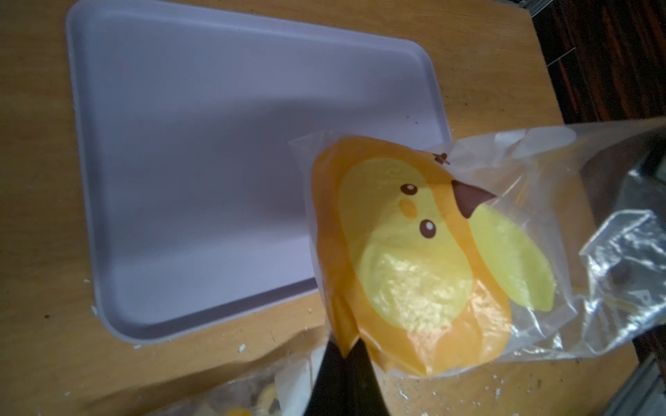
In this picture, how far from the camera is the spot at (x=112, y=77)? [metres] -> 0.193 metres
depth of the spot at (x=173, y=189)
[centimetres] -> 19.8 centimetres
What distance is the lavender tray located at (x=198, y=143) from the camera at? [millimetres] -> 211 millimetres
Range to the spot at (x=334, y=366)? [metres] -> 0.073 metres
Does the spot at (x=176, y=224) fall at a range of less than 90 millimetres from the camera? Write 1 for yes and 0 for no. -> 0
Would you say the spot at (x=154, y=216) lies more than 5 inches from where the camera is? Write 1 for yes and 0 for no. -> 1
